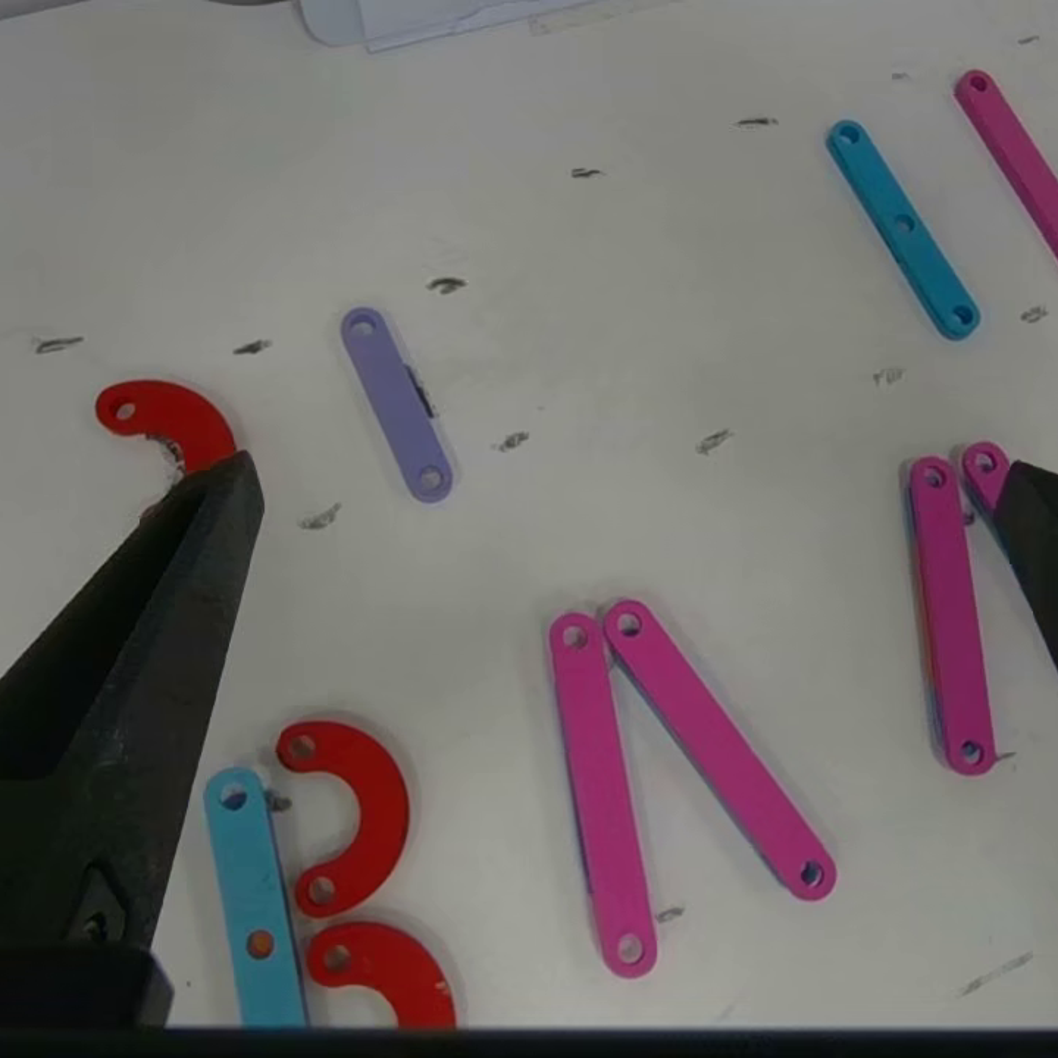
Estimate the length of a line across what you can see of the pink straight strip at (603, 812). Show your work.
Real size ≈ 13.2 cm
Opposite edges: (569, 612), (632, 976)
Apparent size = √((632 - 569)² + (976 - 612)²) = 369 px
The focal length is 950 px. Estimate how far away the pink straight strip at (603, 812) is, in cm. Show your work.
Distance = focal length × real size / apparent size = 950 × 13.2 / 369 = 34.0 cm
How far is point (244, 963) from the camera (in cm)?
31.7
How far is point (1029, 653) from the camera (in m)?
0.393
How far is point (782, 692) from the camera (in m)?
0.376
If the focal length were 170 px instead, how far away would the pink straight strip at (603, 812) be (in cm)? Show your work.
Distance = focal length × real size / apparent size = 170 × 13.2 / 369 = 6.1 cm
